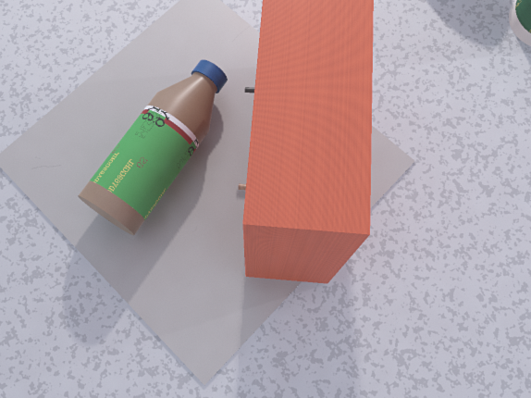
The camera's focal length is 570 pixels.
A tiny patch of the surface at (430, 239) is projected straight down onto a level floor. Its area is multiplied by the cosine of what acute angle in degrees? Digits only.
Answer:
0
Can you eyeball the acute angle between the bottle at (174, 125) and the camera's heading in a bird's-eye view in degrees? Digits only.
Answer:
27
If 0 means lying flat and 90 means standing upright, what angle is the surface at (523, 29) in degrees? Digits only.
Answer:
89
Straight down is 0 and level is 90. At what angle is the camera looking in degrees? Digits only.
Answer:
17
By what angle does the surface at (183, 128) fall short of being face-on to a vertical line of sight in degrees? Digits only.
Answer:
37
